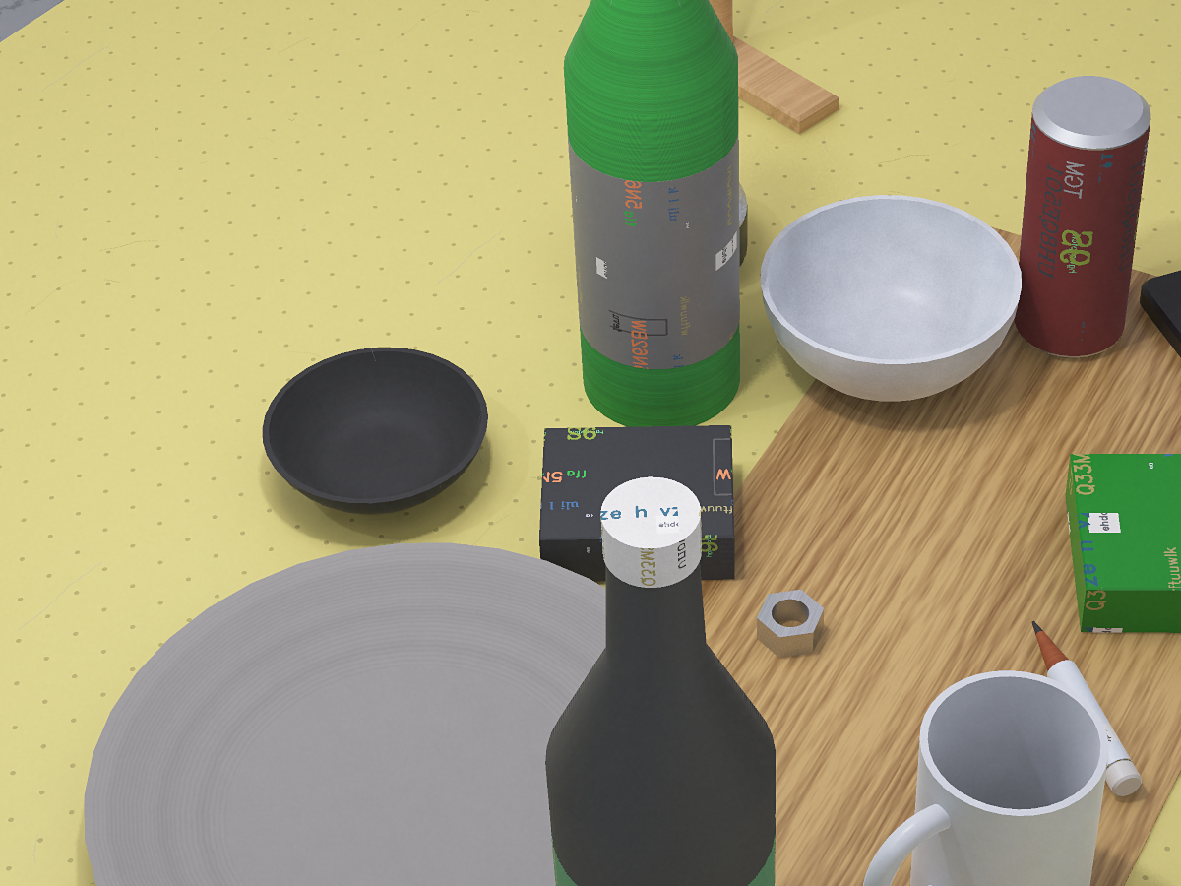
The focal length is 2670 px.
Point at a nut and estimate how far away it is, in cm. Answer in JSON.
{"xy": [789, 610], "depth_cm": 116.5}
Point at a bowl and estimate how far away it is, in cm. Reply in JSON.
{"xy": [375, 429], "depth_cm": 126.4}
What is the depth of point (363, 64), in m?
1.482
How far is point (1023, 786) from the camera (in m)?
1.066
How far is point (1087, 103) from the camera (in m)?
1.206
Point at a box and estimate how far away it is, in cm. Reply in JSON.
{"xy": [622, 459], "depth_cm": 120.5}
